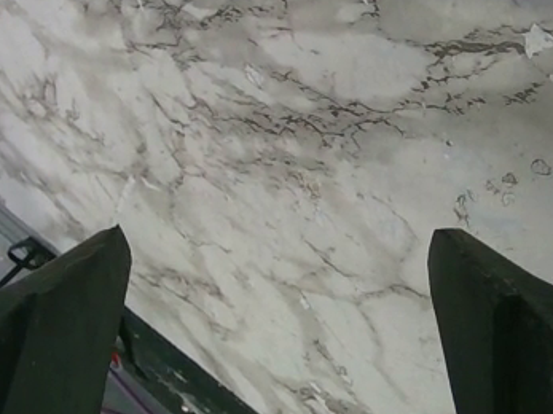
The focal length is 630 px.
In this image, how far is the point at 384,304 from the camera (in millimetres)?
266

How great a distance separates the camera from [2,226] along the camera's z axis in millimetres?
806

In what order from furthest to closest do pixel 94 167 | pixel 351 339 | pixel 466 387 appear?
pixel 94 167 > pixel 351 339 > pixel 466 387

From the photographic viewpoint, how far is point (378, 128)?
0.213m

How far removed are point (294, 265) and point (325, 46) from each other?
126mm

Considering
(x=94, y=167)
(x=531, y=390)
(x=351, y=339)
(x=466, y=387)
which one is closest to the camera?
(x=531, y=390)

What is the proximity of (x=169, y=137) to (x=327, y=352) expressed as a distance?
13.9 centimetres

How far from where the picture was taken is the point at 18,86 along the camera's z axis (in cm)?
48.0

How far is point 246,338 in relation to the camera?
0.400 m

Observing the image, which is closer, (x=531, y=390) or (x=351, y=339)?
(x=531, y=390)

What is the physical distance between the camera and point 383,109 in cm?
20.7

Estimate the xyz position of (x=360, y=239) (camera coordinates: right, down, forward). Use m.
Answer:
(0.034, 0.013, 0.255)

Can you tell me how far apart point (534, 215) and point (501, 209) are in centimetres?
1.1

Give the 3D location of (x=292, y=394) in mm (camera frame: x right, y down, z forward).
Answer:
(10, 113, 391)

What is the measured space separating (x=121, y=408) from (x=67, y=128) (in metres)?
0.465

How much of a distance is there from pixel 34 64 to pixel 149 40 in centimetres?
17.0

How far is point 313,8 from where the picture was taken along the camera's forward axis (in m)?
0.207

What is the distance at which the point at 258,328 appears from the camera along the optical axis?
376 mm

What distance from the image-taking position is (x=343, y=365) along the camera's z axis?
0.321 meters

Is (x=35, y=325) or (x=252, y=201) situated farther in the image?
(x=252, y=201)

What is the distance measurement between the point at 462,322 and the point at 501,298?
2.6cm

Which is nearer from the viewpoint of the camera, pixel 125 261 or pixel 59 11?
pixel 125 261

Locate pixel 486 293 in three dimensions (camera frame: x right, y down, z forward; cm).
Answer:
(3.6, 1.5, 10.6)
